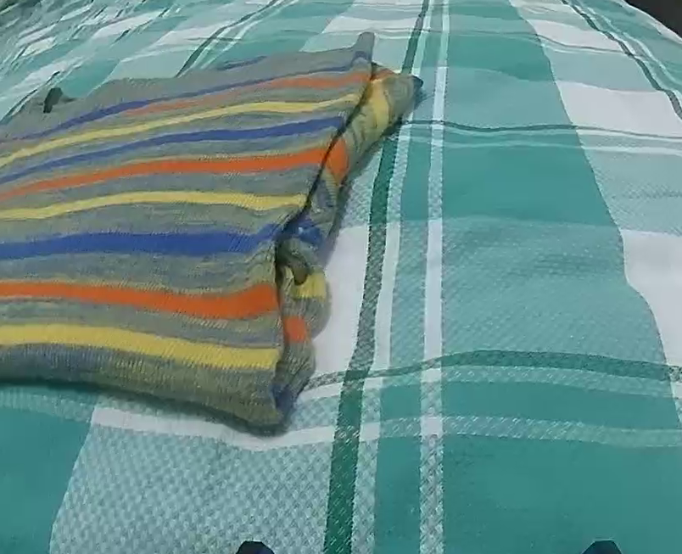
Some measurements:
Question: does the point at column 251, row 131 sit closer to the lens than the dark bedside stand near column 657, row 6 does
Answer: yes

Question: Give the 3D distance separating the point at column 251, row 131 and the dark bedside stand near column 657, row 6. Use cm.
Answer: approx 151.9cm

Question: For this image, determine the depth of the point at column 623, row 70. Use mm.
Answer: Close to 323mm.

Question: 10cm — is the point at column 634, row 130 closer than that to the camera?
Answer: no

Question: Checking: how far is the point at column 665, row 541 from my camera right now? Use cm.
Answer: It's roughly 9.4cm from the lens.

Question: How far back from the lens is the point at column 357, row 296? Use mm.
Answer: Roughly 164mm.

